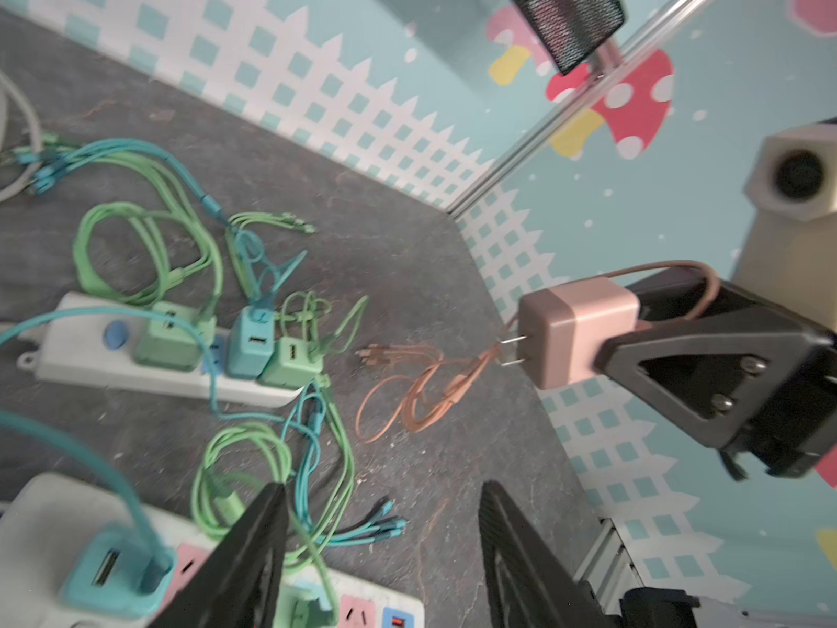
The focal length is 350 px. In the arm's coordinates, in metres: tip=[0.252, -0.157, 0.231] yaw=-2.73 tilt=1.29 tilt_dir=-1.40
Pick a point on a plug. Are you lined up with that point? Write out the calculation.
Plug: at (291, 369)
Spot straight below the gripper: (149, 586)
Gap right in the picture ≈ 0.037 m
Gap up in the picture ≈ 0.128 m
Picture right, in the arm's axes = (cos(yaw), sin(yaw)) = (cos(-2.73), sin(-2.73)) = (-0.916, -0.400)
Picture up, in the arm's axes = (-sin(yaw), cos(yaw)) = (0.400, -0.916)
Move = gap right * picture right + gap up * picture up = 0.037 * (-0.916, -0.400) + 0.128 * (0.400, -0.916) = (0.017, -0.132) m
New position = tip + move = (0.252, -0.157) + (0.017, -0.132) = (0.269, -0.289) m
Distance to move = sqrt(0.017^2 + (-0.132)^2) = 0.133 m
Lined up (within 0.02 m)? 0.133 >= 0.02, so no
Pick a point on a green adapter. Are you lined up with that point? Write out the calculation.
Green adapter: at (166, 349)
Spot straight below the gripper: (149, 586)
Gap right in the picture ≈ -0.050 m (measured in the arm's xy plane; from this camera angle, the point appears right of the landing spot)
Gap up in the picture ≈ 0.113 m
Picture right, in the arm's axes = (cos(yaw), sin(yaw)) = (cos(-2.73), sin(-2.73)) = (-0.916, -0.400)
Picture up, in the arm's axes = (-sin(yaw), cos(yaw)) = (0.400, -0.916)
Move = gap right * picture right + gap up * picture up = -0.050 * (-0.916, -0.400) + 0.113 * (0.400, -0.916) = (0.091, -0.084) m
New position = tip + move = (0.252, -0.157) + (0.091, -0.084) = (0.343, -0.241) m
Distance to move = sqrt(0.091^2 + (-0.084)^2) = 0.124 m
Lined up (within 0.02 m)? 0.124 >= 0.02, so no
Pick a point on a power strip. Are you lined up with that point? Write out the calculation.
Power strip: at (36, 530)
Spot straight below the gripper: (149, 586)
Gap right in the picture ≈ -0.068 m
Gap up in the picture ≈ 0.017 m
Picture right, in the arm's axes = (cos(yaw), sin(yaw)) = (cos(-2.73), sin(-2.73)) = (-0.916, -0.400)
Picture up, in the arm's axes = (-sin(yaw), cos(yaw)) = (0.400, -0.916)
Move = gap right * picture right + gap up * picture up = -0.068 * (-0.916, -0.400) + 0.017 * (0.400, -0.916) = (0.069, 0.012) m
New position = tip + move = (0.252, -0.157) + (0.069, 0.012) = (0.321, -0.145) m
Distance to move = sqrt(0.069^2 + 0.012^2) = 0.070 m
Lined up (within 0.02 m)? 0.070 >= 0.02, so no
